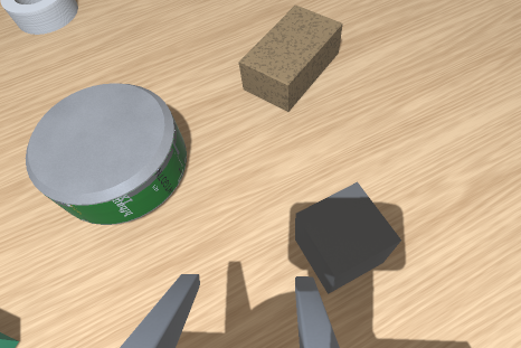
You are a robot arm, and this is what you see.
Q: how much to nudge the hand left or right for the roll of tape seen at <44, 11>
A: Should be 0.178 metres left.
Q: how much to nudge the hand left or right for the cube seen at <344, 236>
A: Should be 0.042 metres right.
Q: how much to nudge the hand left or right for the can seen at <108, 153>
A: Should be 0.082 metres left.
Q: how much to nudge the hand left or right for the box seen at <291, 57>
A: Should be 0.019 metres right.
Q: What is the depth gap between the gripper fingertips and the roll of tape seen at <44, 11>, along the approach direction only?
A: 0.194 metres forward.
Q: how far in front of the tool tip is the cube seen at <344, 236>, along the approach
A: Approx. 0.039 metres.
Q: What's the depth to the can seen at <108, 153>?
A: Roughly 0.187 metres from the viewpoint.
